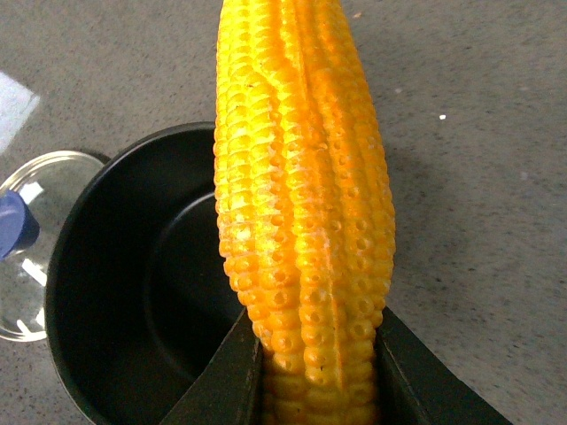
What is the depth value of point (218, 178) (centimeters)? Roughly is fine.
9

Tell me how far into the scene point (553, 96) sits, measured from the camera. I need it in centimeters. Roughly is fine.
24

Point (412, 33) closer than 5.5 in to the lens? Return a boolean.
false

